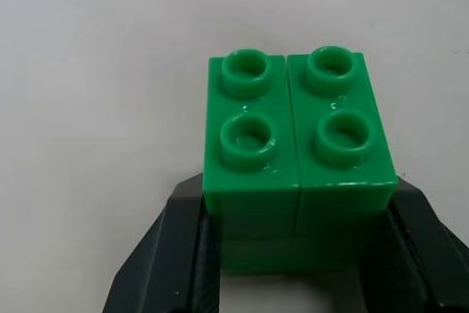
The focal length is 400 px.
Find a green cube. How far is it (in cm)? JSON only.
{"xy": [251, 186], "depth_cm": 6.9}
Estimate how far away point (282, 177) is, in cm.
7.0
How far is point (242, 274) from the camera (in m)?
0.089
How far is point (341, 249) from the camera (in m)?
0.085
